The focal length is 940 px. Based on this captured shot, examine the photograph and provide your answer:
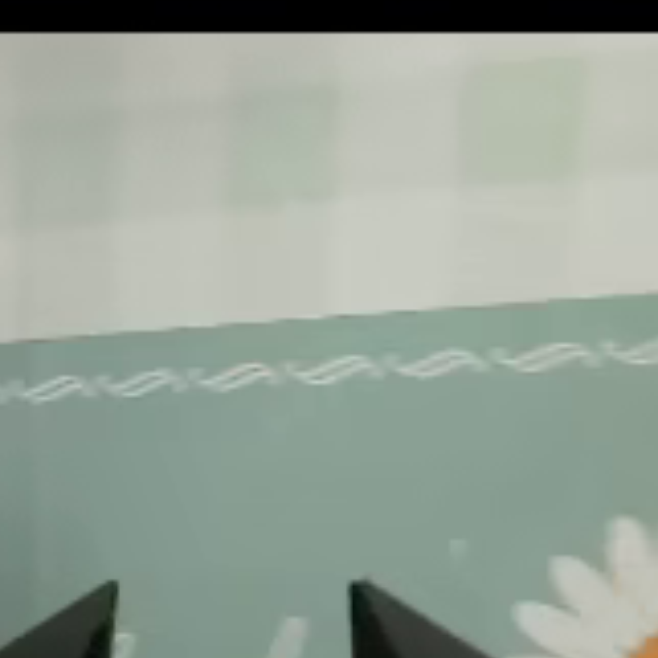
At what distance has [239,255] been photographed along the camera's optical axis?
353 millimetres

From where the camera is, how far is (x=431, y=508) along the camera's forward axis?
0.342m

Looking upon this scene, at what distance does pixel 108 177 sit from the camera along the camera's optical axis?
1.179 feet

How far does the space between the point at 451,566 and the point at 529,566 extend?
2.7 centimetres

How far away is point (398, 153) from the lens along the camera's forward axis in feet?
1.141

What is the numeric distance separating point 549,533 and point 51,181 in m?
0.228

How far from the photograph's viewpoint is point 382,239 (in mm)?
347

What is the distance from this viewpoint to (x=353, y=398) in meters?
0.346

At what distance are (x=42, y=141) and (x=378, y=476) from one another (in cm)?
18.2

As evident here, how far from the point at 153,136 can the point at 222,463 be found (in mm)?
126

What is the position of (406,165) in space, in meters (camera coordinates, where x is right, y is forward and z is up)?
(0.027, 0.347, 0.058)

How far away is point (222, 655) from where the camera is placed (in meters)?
0.345

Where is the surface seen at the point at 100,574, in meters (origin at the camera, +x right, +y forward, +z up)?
(-0.089, 0.351, -0.095)

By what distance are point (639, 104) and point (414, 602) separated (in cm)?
18.9

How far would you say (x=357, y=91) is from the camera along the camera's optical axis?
1.149ft

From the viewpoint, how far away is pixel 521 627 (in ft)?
1.108

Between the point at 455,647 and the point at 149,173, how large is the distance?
24.7cm

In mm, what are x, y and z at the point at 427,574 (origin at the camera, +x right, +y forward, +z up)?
(36, 341, -90)
